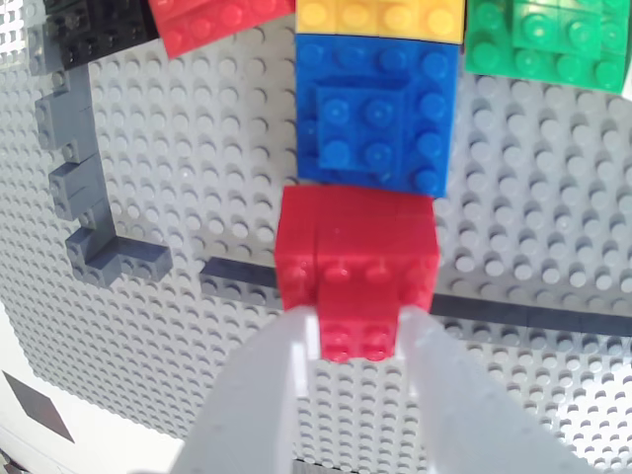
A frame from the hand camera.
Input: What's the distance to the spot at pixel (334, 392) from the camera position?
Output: It's roughly 18.4 cm from the lens.
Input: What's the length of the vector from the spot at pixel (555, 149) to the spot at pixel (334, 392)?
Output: My estimate is 11.5 cm.
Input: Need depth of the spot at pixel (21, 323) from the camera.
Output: Around 23.9 cm.
